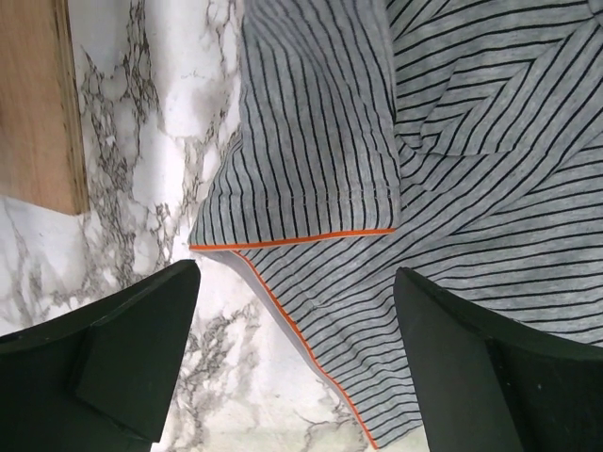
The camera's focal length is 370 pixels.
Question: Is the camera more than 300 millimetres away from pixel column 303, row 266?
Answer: no

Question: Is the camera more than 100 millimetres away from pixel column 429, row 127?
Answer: yes

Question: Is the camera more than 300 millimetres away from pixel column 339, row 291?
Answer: no

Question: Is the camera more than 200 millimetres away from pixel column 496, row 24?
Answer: no

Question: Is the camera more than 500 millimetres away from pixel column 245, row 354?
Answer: no

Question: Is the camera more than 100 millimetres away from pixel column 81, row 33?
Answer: yes

